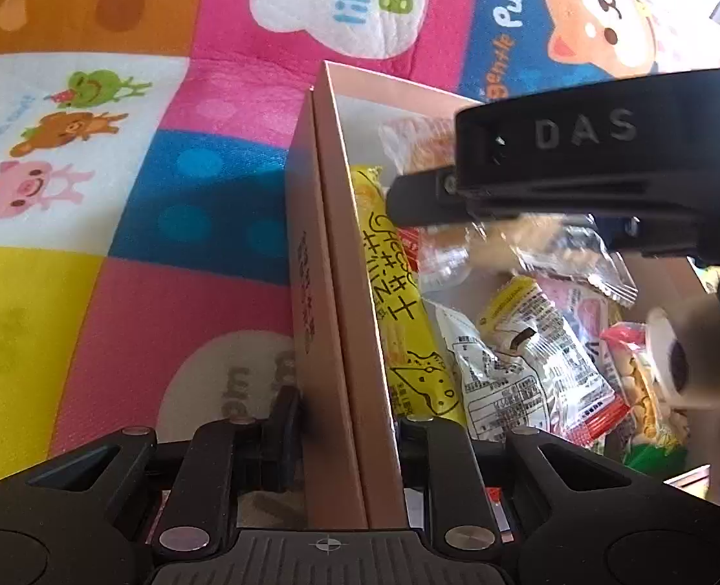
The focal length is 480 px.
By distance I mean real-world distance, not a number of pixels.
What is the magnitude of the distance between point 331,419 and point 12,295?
138 millimetres

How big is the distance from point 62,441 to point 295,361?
0.288ft

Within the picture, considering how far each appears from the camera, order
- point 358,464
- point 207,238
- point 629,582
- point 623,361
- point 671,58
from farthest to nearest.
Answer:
point 671,58, point 207,238, point 623,361, point 358,464, point 629,582

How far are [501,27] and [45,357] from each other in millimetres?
365

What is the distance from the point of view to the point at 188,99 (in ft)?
0.866

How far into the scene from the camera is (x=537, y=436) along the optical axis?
9.2 cm

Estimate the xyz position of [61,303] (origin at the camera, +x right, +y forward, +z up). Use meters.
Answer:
(-0.113, 0.160, -0.005)

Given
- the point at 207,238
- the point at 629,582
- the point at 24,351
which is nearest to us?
the point at 629,582

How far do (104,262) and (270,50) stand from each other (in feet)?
0.677

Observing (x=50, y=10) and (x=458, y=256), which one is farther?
(x=50, y=10)

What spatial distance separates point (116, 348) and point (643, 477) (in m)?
0.162

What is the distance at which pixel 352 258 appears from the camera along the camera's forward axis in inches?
4.96

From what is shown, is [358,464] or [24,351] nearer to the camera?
[358,464]

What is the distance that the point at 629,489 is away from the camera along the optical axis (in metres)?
0.067

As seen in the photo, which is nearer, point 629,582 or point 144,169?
point 629,582

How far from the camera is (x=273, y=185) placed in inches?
9.14

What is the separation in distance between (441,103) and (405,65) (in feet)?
0.425

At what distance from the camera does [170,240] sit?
19.4 centimetres

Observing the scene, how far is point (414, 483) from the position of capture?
3.76 inches

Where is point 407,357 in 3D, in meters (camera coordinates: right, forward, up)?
(0.015, 0.149, -0.020)

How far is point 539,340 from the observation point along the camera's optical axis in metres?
0.154

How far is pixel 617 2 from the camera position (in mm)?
342

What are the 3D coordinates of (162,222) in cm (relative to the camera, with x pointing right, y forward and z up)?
(-8.6, 19.9, 3.1)
